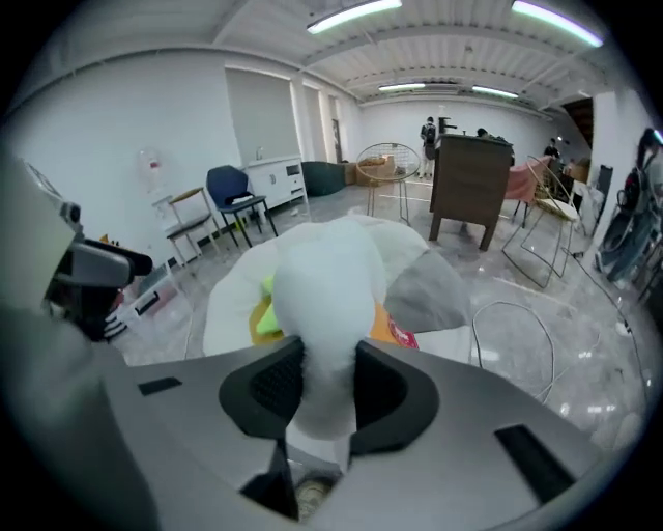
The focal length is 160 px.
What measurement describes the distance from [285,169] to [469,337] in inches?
100.37

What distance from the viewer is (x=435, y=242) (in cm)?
108.3

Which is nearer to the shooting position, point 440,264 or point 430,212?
point 440,264

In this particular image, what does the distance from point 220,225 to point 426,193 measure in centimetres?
326.9

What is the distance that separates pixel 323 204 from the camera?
234.1 cm

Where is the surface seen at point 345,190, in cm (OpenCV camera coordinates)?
(25.3, -145.8, 309.5)

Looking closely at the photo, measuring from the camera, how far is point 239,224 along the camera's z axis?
1.205 m

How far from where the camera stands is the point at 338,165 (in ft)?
9.421

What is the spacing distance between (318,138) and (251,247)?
3.441 metres

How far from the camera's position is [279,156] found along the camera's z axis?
2.503 m

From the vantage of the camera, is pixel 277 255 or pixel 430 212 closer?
pixel 277 255

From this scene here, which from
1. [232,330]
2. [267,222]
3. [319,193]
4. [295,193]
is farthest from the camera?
[319,193]

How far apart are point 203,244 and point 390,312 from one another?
2.318 metres

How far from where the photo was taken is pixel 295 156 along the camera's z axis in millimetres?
2150

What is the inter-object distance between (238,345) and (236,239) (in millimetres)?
1650

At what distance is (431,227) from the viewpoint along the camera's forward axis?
3.449 feet

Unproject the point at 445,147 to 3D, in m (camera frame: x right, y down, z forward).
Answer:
(0.686, -0.686, 0.709)

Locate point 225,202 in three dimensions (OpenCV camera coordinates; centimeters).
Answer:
(-105.1, -56.2, 130.3)

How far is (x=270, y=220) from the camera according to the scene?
143.7 centimetres

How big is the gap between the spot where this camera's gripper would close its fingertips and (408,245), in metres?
0.546

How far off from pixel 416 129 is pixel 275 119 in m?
3.807

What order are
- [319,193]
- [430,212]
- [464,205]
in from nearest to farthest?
[464,205], [430,212], [319,193]

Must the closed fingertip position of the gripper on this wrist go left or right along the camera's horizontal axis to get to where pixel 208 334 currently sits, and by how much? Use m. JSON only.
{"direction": "left", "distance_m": 0.416}

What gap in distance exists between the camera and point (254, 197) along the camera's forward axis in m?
1.335

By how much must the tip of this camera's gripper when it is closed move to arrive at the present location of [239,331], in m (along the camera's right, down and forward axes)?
(-0.294, 0.175, 0.330)

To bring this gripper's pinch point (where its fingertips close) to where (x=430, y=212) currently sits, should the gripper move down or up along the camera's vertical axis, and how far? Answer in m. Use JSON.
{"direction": "up", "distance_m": 0.612}
